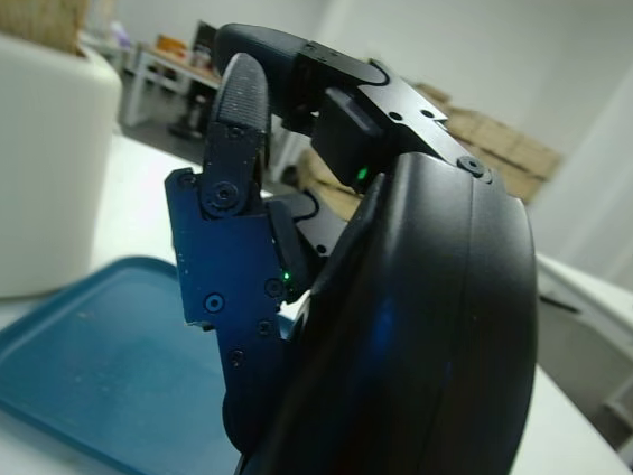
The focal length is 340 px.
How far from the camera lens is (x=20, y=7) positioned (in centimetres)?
16.1

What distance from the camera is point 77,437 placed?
0.528 feet

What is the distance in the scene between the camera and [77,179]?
20.1cm

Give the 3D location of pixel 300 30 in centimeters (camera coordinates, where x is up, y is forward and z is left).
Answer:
(176.6, 285.1, 13.5)

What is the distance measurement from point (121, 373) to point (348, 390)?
0.197 metres

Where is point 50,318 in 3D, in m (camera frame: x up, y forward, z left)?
(-0.052, 0.206, 0.168)

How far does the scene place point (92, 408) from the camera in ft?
0.579

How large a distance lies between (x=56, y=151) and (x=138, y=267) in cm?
12.6

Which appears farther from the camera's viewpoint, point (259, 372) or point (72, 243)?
point (72, 243)

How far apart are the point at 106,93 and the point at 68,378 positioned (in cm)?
16.5

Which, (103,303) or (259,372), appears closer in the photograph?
(259,372)

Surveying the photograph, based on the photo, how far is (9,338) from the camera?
18.0 cm

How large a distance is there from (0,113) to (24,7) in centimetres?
5.8

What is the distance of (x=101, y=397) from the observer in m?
0.183

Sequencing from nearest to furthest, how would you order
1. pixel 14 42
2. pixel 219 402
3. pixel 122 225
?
pixel 14 42 → pixel 219 402 → pixel 122 225

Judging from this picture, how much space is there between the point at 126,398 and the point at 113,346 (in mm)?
38

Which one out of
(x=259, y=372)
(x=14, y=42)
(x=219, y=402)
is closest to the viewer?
(x=259, y=372)

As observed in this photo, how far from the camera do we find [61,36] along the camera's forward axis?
0.178 metres

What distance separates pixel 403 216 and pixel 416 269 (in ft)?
0.038

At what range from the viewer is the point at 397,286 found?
0.061 meters

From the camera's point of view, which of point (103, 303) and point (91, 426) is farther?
point (103, 303)

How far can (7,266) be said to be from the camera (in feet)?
0.640

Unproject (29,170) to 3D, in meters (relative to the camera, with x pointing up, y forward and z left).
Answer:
(0.037, 0.180, 0.161)
